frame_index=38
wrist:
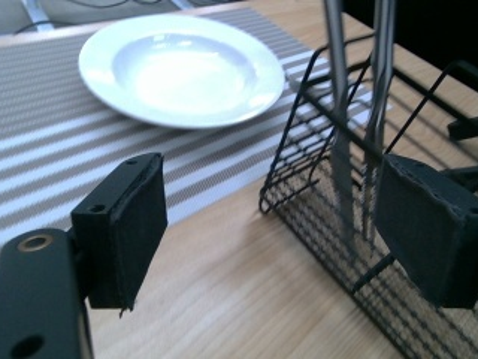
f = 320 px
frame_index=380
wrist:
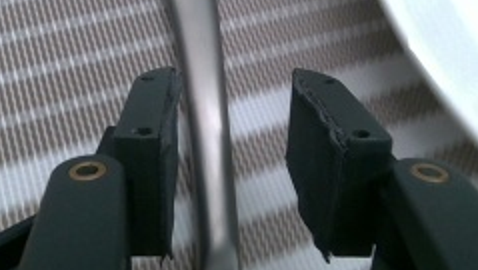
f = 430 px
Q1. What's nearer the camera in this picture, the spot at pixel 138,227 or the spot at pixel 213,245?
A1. The spot at pixel 138,227 sits closer.

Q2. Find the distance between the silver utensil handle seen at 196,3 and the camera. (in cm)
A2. Depth: 13.4 centimeters.

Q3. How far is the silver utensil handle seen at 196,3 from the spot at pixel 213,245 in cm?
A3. Looks like 7.3 centimeters.

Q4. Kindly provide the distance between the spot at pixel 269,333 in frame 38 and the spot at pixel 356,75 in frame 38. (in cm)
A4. Looks like 37.4 centimeters.

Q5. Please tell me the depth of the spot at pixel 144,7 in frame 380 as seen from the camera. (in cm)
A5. Roughly 13.3 centimeters from the viewpoint.

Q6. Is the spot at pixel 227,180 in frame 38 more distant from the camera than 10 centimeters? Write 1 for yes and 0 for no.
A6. 1

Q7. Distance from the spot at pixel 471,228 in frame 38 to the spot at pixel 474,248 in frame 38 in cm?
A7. They're about 0.6 centimeters apart.

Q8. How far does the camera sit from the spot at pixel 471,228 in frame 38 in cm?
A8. About 6.7 centimeters from the camera.

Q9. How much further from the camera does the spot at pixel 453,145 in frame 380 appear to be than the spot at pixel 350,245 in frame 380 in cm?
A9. Just about 6.1 centimeters.

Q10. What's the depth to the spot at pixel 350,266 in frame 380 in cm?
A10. The depth is 12.3 centimeters.

